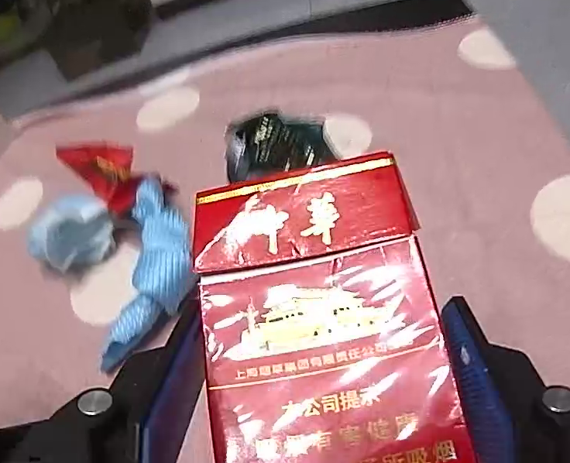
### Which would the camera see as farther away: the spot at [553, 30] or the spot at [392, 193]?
the spot at [553, 30]

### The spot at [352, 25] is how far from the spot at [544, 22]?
around 94.4cm

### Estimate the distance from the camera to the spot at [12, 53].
around 240.1cm

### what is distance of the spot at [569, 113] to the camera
around 83.9cm

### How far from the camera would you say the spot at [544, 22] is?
around 106.7cm

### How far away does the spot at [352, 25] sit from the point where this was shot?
around 46.0cm

